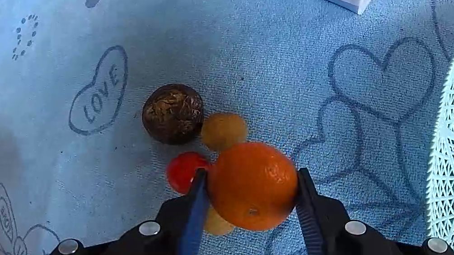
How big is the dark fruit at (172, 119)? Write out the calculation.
True size ≈ 3.8 cm
Edge pixels: (172, 84), (172, 144)
Apparent size = 144 − 84 = 60 px
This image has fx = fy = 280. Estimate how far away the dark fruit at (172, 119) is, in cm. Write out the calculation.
Distance from the camera = focal length × true size ÷ apparent size = 280 × 3.8 ÷ 60 = 17.7 cm
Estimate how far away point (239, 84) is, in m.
0.183
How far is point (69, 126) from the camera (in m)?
0.203
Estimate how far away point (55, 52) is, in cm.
23.8
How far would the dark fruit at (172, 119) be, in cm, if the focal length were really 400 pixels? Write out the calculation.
Distance from the camera = focal length × true size ÷ apparent size = 400 × 3.8 ÷ 60 = 25.3 cm
